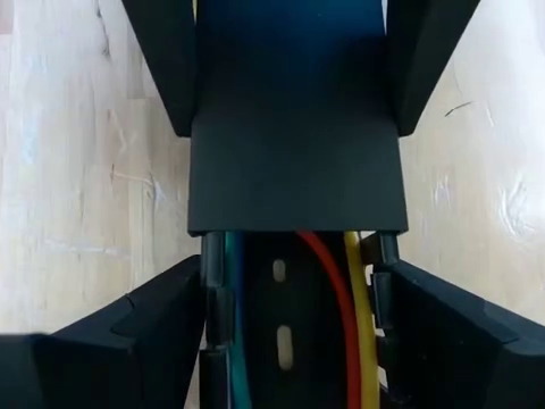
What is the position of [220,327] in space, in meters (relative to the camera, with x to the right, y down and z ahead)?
(-0.012, 0.028, 0.084)

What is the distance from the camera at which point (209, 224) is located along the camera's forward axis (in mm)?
84

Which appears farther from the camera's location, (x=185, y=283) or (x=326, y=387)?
(x=326, y=387)

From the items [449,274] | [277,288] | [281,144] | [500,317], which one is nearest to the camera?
[500,317]

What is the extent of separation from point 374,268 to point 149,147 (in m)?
0.089

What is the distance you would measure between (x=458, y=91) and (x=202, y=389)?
144mm

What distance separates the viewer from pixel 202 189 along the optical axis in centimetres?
8.7

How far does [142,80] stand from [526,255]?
15.8 cm

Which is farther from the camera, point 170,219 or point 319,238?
point 170,219

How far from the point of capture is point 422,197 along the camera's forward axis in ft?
0.456

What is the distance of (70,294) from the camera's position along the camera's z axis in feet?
0.392

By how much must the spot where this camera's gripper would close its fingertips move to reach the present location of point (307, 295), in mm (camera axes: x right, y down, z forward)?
(5, 7, 1)

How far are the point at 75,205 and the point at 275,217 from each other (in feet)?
0.269

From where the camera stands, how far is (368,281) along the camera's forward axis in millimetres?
109

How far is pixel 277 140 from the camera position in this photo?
90 millimetres

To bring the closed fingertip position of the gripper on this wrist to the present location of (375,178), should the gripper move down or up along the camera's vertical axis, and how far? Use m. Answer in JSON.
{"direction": "up", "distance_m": 0.026}

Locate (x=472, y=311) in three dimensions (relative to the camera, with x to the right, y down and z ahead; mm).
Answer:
(38, 20, 70)

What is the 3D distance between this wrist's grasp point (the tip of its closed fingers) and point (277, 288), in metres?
0.007

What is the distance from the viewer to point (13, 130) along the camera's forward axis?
131mm

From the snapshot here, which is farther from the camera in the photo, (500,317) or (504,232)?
(504,232)

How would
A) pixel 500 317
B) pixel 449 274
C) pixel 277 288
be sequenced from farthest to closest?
pixel 449 274 > pixel 277 288 > pixel 500 317

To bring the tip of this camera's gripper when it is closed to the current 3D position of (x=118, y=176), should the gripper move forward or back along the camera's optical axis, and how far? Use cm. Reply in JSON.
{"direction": "forward", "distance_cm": 2.1}

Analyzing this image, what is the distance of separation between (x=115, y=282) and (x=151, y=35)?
82mm

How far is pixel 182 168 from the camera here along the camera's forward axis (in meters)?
0.133

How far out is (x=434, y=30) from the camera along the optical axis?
0.254 feet

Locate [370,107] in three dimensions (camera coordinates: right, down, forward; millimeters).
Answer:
(25, -24, 93)

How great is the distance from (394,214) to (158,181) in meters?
0.083
